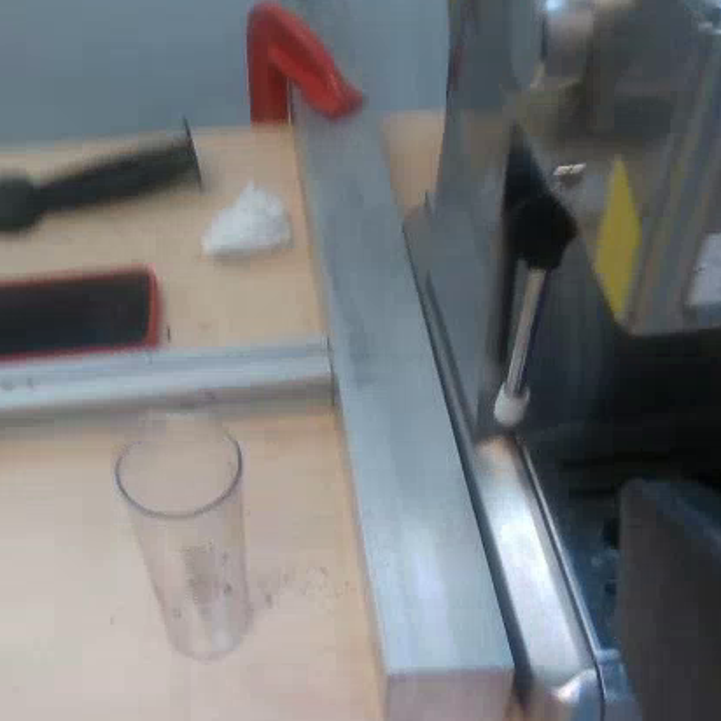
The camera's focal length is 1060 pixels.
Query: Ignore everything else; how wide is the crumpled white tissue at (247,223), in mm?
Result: 50 mm.
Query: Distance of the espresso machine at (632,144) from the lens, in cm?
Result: 28.2 cm.
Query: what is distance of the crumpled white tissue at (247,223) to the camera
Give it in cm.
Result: 66.9 cm.
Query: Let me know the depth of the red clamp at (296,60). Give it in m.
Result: 0.708 m.
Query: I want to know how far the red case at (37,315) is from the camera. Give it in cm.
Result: 63.5 cm.
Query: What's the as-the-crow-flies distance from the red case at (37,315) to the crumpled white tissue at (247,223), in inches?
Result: 5.7 in.
